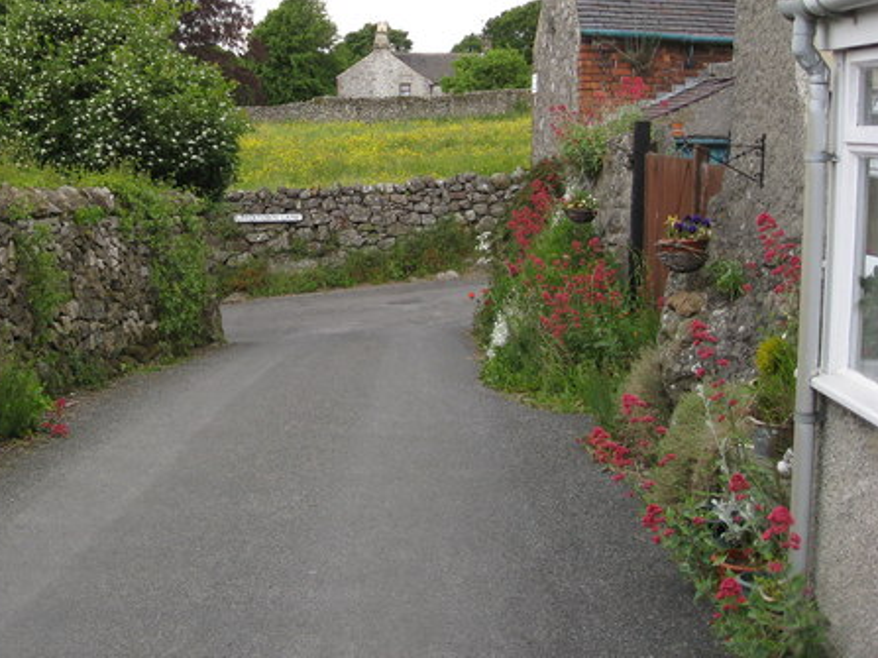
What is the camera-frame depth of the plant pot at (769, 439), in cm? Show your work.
Opposite edges: (772, 423), (772, 460)
True size across the view ~ 19.7 cm
Size in pixels = 460 - 423 = 37 px
Focal length ~ 1090 px
Depth = focal length * true size / size in pixels = 1090 * 19.7 / 37 = 580.4 cm
